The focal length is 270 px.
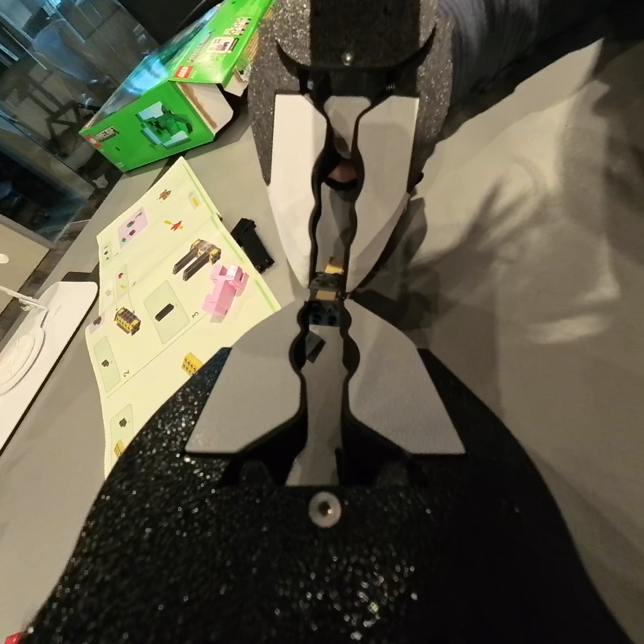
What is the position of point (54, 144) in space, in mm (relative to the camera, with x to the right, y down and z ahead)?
(-2773, -1843, 2798)

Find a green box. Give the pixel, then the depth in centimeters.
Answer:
(157,104), 35.5 centimeters

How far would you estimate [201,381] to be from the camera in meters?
0.081

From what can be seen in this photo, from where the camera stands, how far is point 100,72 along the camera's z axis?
2756 millimetres

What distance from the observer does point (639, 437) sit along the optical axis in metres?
0.097

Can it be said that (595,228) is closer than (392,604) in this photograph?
No

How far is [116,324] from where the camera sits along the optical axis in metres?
0.256

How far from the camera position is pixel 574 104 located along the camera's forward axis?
166 millimetres

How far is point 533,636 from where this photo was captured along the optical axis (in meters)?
0.037

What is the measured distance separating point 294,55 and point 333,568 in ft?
0.591

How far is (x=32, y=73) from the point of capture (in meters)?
2.715

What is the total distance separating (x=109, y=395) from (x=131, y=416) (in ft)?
0.129

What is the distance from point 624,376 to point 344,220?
17.5cm

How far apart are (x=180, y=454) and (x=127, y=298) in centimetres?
26.0

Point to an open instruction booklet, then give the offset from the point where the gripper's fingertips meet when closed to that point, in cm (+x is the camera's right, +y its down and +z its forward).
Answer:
(163, 331), offset (-13.9, 1.7, 9.3)

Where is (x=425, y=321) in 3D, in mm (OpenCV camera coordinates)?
(57, 0, 148)

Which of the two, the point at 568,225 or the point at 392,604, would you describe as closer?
the point at 392,604

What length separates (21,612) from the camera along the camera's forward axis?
0.177 meters

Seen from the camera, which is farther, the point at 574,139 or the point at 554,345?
the point at 574,139
